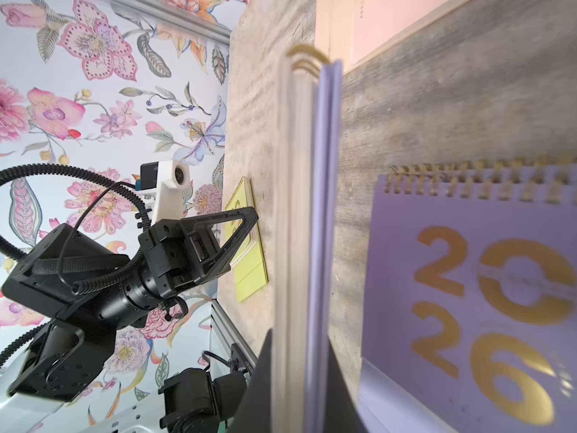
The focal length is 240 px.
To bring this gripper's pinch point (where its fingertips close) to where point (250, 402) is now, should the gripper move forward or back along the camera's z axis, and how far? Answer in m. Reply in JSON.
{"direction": "back", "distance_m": 0.035}

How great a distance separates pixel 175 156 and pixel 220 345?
0.498 metres

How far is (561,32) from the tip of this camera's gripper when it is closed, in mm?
212

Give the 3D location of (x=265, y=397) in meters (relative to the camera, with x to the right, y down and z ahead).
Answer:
(-0.006, 0.043, 0.063)

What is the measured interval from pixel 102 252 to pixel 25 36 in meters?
0.589

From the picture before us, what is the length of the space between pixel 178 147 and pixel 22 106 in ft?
1.026

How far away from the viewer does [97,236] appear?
23.59 inches

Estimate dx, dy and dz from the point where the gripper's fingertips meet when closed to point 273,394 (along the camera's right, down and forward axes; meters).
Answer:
(-0.004, -0.007, -0.037)

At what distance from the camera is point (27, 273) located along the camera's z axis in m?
0.212

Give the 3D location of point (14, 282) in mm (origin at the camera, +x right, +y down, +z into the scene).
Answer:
(-235, 53, 209)

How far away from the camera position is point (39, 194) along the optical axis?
537 millimetres

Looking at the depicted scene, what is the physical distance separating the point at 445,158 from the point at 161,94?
2.302ft

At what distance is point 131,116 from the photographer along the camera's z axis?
0.611 m

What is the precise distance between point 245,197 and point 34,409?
0.369 metres

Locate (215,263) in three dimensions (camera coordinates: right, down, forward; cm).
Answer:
(-7.6, 4.5, 25.1)

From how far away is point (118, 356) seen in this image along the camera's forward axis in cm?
64.6

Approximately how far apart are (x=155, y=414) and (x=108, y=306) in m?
0.232

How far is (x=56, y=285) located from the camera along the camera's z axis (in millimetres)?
219

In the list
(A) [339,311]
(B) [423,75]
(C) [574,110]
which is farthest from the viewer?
(A) [339,311]

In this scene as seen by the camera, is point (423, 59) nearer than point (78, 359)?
Yes

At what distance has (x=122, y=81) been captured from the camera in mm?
595

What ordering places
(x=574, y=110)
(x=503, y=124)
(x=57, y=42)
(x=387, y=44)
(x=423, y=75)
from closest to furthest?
1. (x=574, y=110)
2. (x=503, y=124)
3. (x=423, y=75)
4. (x=387, y=44)
5. (x=57, y=42)

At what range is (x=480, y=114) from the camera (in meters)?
0.165

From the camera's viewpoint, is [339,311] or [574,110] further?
[339,311]

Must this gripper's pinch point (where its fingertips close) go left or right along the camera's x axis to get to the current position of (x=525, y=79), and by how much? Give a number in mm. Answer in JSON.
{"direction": "right", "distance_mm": 144}

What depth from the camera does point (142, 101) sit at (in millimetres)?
621
